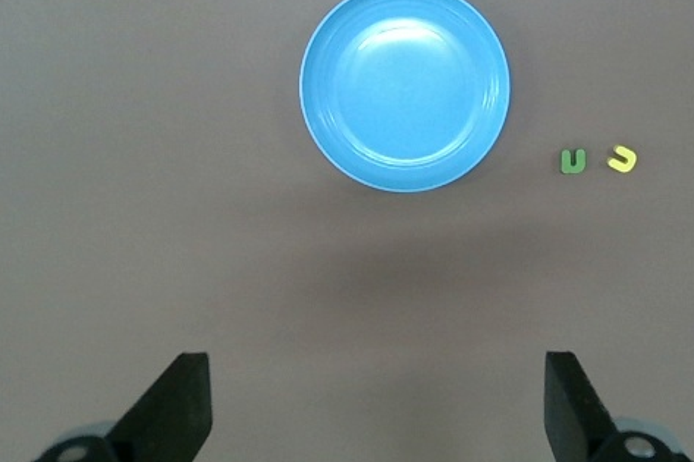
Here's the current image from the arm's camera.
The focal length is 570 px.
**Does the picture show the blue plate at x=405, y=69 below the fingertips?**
No

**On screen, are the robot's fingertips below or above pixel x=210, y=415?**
Above

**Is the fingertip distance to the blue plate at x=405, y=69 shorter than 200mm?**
No

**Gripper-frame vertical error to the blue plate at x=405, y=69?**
106mm up

